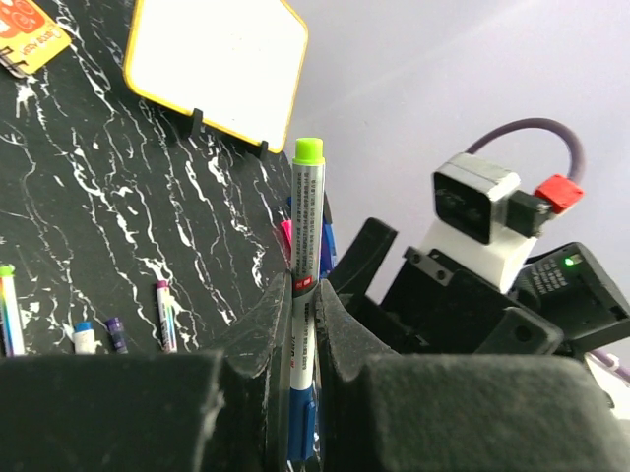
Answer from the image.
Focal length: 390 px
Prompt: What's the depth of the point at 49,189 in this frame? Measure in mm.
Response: 304mm.

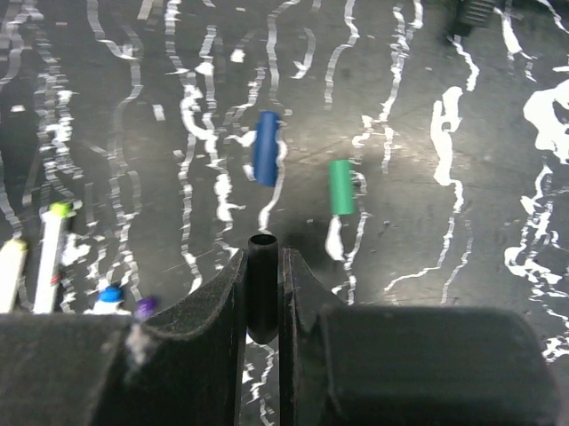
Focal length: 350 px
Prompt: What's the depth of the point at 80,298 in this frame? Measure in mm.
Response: 241mm.

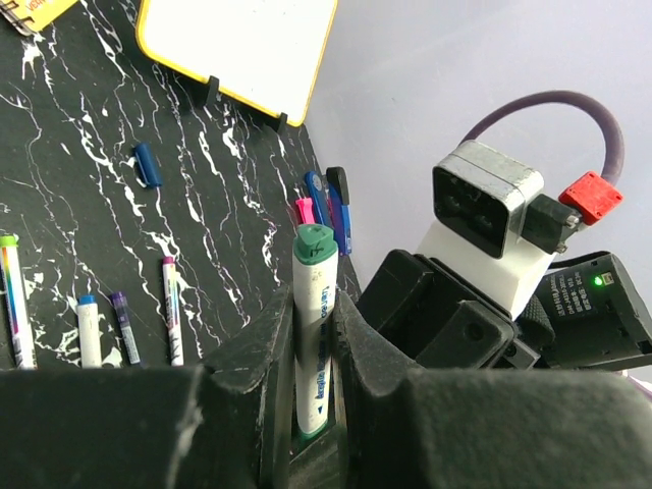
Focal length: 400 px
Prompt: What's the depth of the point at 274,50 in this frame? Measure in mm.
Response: 522mm.

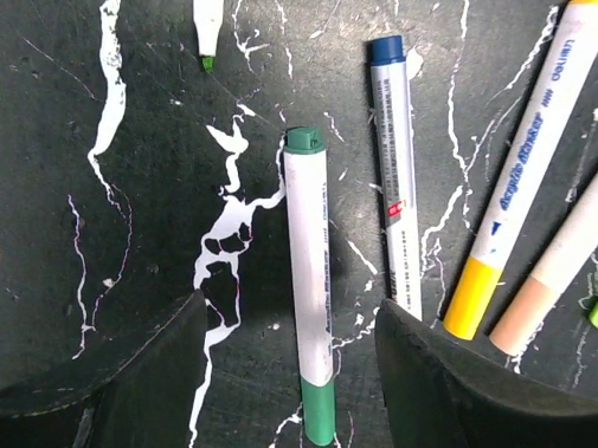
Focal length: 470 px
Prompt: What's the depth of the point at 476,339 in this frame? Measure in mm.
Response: 185mm.

